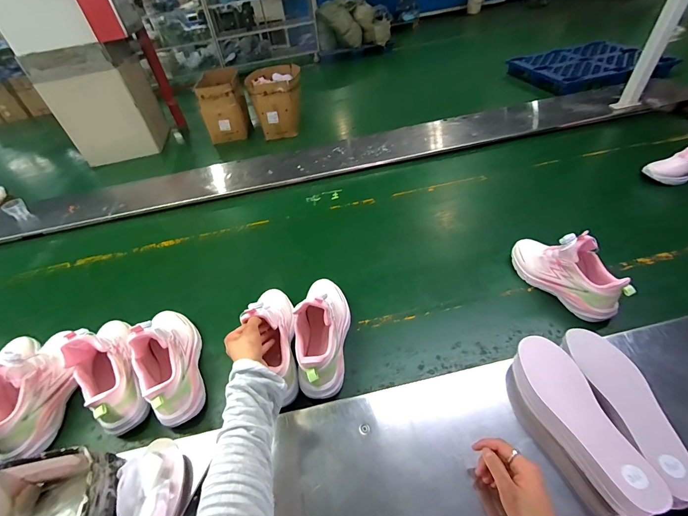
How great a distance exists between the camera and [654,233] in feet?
2.86

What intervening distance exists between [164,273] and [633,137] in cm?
165.2

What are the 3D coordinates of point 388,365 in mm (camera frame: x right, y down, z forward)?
(86, 212, 631)

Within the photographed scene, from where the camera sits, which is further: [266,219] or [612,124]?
[612,124]

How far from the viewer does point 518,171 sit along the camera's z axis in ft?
3.86

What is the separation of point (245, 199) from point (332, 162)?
0.34m

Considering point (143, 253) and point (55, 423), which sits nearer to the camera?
point (55, 423)

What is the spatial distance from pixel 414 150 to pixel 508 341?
2.695ft

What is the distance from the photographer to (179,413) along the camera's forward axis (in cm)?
54.4

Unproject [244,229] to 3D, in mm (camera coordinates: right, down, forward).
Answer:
(-315, -89, 1000)

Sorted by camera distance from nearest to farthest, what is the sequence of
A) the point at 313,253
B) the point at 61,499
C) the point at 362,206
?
the point at 61,499 < the point at 313,253 < the point at 362,206

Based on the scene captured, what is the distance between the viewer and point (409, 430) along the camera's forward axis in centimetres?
51.6

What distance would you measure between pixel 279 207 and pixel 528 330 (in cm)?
77.0

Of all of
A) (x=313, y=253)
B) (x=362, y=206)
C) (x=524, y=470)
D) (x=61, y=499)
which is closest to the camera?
(x=524, y=470)

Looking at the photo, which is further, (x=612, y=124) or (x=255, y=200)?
(x=612, y=124)

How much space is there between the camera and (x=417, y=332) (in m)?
0.68

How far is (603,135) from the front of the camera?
1198 mm

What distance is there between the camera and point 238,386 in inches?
17.61

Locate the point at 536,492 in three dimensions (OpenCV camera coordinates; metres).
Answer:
(0.237, 0.291, 0.399)

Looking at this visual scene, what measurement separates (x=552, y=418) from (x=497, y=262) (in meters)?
0.37

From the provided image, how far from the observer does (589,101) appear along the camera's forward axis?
1.26 m

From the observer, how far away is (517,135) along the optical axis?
46.80 inches

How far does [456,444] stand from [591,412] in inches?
7.64
